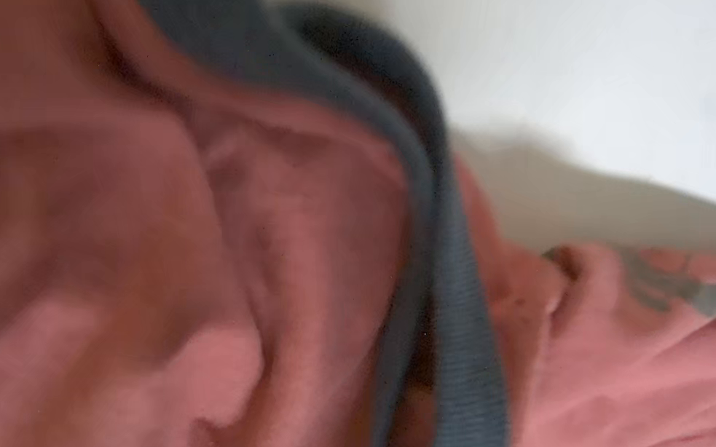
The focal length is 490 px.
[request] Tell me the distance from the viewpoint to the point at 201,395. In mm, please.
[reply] About 131 millimetres from the camera.
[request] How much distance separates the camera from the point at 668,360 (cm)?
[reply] Roughly 15.4 centimetres from the viewpoint.
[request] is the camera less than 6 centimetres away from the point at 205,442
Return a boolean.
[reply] false
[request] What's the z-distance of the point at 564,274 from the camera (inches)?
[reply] It's roughly 5.1 inches from the lens.
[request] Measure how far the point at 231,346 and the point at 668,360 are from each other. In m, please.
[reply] My estimate is 0.144 metres.
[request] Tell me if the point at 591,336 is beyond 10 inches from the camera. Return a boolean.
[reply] false
